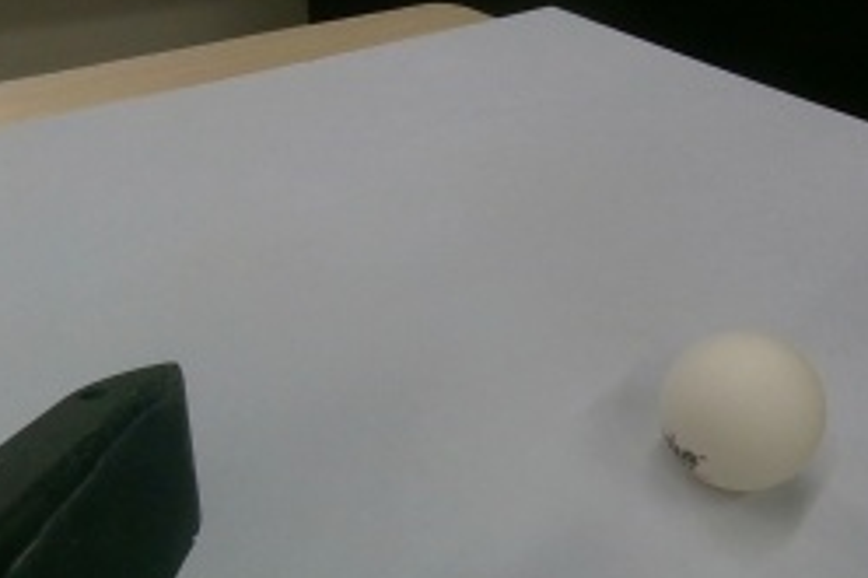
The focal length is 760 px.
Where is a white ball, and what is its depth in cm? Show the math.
Location: (743, 387)
Opposite edges: (663, 411), (824, 411)
Apparent span = 824 - 663 = 161 px
Real span ~ 3.7 cm
Depth = focal length * real span / apparent span = 760 * 3.7 / 161 = 17.5 cm
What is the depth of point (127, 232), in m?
0.262
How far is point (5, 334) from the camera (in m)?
0.217
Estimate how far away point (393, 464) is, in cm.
19.5
